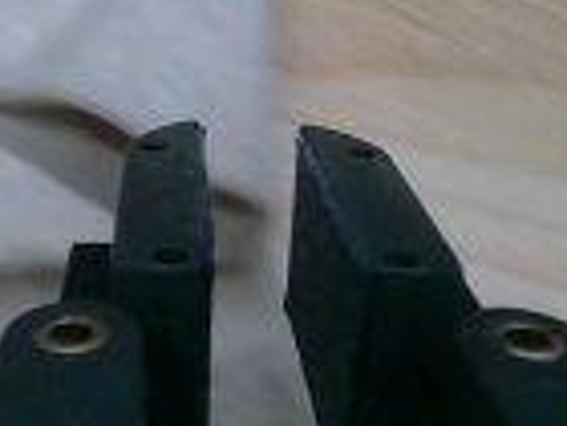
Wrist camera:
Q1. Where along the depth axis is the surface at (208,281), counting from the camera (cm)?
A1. 7.7 cm

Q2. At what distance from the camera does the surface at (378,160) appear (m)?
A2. 0.097 m

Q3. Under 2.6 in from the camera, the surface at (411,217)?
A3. No

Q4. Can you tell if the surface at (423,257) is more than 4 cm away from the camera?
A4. Yes

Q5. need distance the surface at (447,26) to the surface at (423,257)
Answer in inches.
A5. 4.5 in

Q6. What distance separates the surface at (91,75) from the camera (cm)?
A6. 15.6 cm

